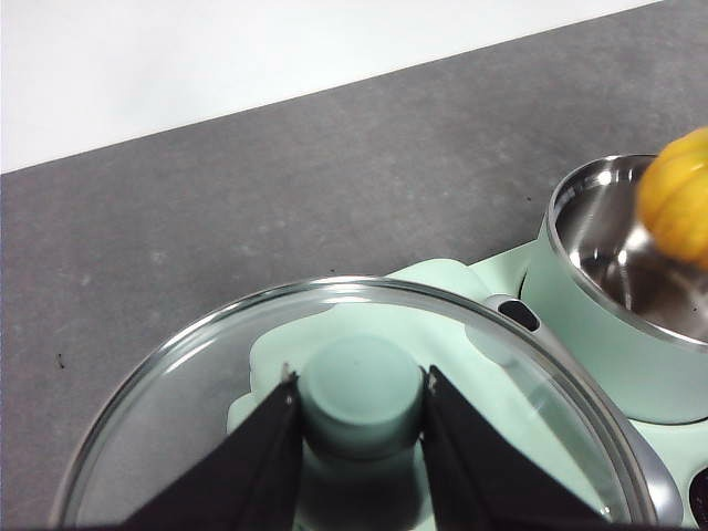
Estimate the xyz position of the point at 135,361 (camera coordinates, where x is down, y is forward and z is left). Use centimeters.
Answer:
(7.6, 40.0, 18.0)

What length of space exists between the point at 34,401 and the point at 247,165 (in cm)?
30.5

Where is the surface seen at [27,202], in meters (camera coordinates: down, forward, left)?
(-0.065, 0.519, 0.345)

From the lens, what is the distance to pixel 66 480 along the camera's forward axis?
0.449 feet

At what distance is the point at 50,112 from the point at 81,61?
0.07m

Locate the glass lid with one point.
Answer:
[344, 420]

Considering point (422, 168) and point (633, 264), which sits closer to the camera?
point (633, 264)

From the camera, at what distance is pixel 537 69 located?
69.3 cm

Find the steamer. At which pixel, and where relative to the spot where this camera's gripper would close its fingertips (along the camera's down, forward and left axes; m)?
(620, 311), offset (-0.006, 0.141, -0.134)

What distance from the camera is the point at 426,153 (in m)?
0.57

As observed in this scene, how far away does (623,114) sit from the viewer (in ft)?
2.04

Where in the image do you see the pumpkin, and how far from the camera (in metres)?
(680, 199), 0.277 metres

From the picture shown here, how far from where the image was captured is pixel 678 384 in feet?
0.90

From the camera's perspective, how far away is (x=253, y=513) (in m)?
0.07

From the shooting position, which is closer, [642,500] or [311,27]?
[642,500]

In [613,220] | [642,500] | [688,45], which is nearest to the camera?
[642,500]

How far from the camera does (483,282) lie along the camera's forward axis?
1.247 feet

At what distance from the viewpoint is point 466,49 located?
727mm

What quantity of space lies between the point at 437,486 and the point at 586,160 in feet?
1.81

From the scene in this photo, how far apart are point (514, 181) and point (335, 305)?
405 mm
